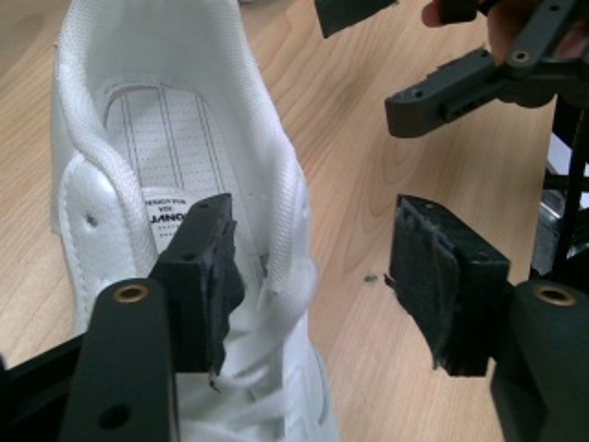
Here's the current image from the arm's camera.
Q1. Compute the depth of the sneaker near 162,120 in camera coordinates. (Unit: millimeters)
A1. around 179 millimeters

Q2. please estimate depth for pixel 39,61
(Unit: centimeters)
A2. around 20.3 centimeters

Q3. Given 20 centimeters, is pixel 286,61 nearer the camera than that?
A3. no

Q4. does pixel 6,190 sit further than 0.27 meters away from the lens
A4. no

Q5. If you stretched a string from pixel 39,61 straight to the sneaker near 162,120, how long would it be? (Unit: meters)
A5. around 0.088 meters

